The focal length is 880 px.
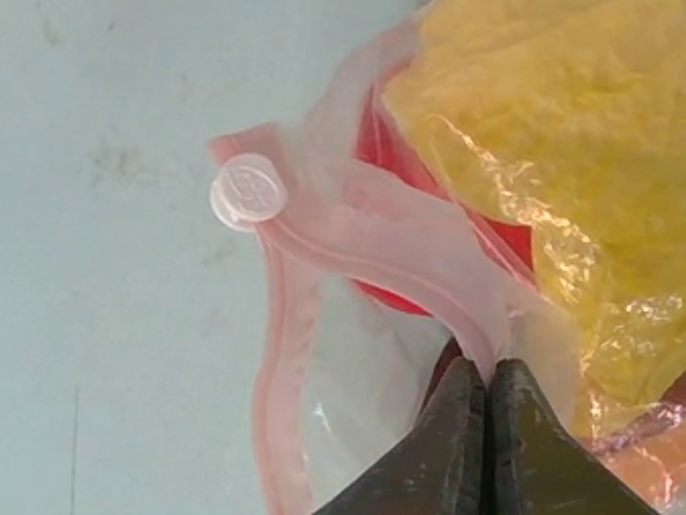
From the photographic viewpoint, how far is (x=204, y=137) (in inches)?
14.35

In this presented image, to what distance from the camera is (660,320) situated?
0.185 meters

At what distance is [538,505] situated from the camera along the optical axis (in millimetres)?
83

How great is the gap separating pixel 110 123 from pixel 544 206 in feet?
0.801

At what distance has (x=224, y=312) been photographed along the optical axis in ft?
1.168

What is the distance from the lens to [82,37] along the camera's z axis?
0.393 metres

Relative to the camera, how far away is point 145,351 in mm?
370

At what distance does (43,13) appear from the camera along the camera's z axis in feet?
1.319

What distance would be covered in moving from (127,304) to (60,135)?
79 millimetres

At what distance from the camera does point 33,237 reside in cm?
39.7

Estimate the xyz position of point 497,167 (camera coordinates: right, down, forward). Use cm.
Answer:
(3.4, -2.0, 19.1)

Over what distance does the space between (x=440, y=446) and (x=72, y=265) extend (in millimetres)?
311

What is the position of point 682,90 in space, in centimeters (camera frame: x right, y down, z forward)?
(7.7, -3.8, 19.0)

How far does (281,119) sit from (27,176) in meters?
0.122

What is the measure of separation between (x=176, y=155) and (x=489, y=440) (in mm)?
282

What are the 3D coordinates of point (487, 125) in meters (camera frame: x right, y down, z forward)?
(0.032, -0.029, 0.193)

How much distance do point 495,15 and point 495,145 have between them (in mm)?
36

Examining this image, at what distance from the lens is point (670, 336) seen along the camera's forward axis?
0.609 ft
